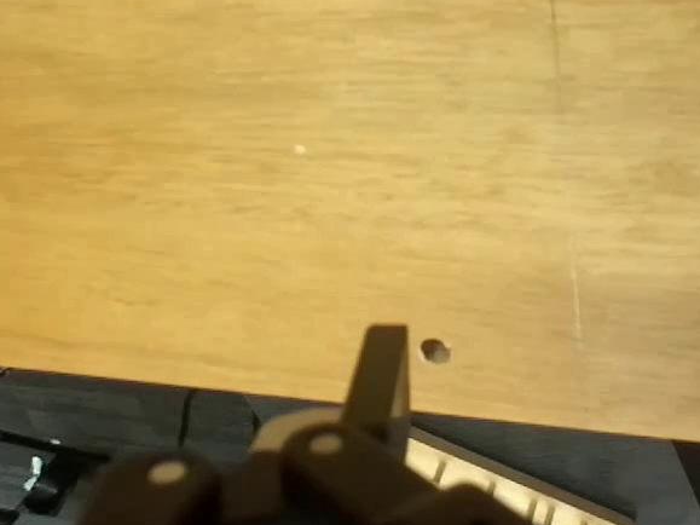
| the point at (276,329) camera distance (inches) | 10.2 |
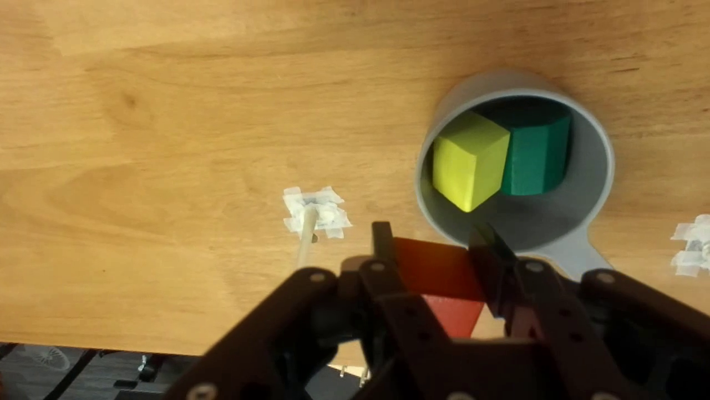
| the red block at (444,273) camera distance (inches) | 6.1 |
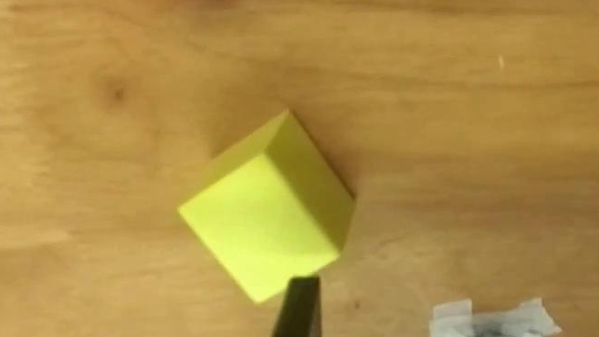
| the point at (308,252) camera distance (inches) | 6.8 |
